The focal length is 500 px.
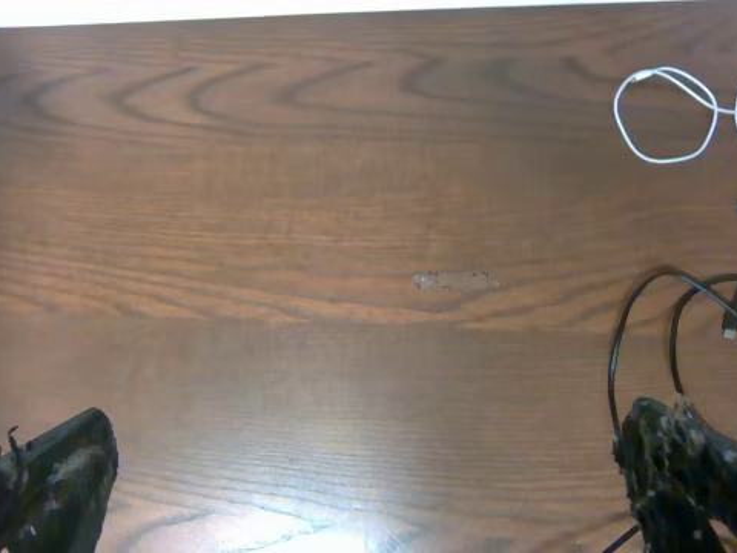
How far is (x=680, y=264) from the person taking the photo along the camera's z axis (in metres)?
0.468

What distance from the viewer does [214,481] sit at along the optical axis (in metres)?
0.464

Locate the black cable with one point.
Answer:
(616, 352)

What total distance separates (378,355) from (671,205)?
31.6 centimetres

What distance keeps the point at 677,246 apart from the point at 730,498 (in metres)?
0.473

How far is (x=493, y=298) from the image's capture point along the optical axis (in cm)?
47.7

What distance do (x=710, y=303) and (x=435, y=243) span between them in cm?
25.5

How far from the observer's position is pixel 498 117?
0.517 meters

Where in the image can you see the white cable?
[668,120]

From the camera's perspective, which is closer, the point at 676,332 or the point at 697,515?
the point at 697,515

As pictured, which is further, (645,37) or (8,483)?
(645,37)

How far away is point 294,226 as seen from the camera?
1.676ft

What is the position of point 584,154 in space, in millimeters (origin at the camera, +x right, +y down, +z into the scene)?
(215, -122, 500)

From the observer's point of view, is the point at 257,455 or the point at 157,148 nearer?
the point at 257,455

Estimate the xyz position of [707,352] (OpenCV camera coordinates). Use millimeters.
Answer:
(303, 68, 450)

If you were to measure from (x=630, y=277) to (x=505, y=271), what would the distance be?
0.114 m

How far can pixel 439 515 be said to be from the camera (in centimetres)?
44.1

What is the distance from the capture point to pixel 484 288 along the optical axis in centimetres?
48.0

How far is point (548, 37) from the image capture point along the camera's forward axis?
53.1 cm
